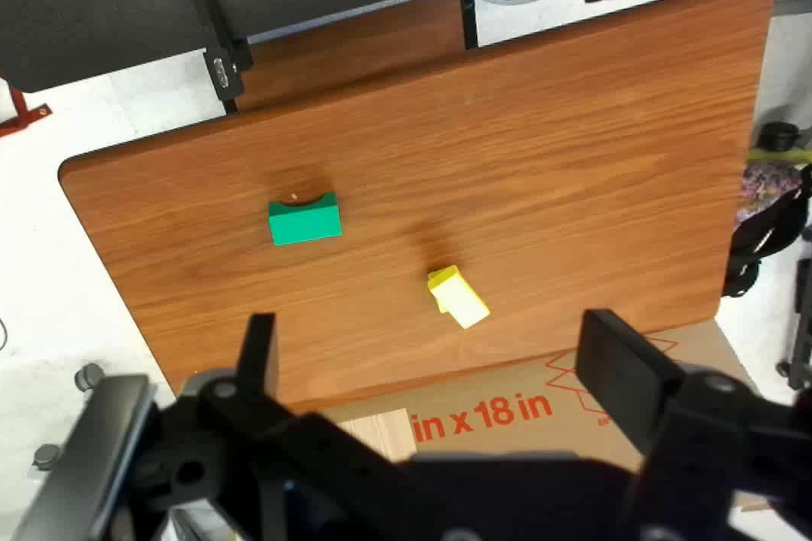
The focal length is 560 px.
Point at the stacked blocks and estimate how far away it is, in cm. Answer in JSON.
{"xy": [459, 298], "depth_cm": 51.7}
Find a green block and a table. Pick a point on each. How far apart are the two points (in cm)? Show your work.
Green block: pixel (305, 221), depth ~ 47.9 cm
Table: pixel (572, 147), depth ~ 49.2 cm
Difference in the image plane ~ 24.5 cm
Depth difference = 49.2 - 47.9 = 1.3 cm
Distance = sqrt(difference in the image plane**2 + depth difference**2) = sqrt(24.5**2 + 1.3**2) = 24.5 cm
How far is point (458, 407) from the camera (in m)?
0.611
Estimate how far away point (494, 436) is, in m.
0.582
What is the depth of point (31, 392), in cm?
161.4
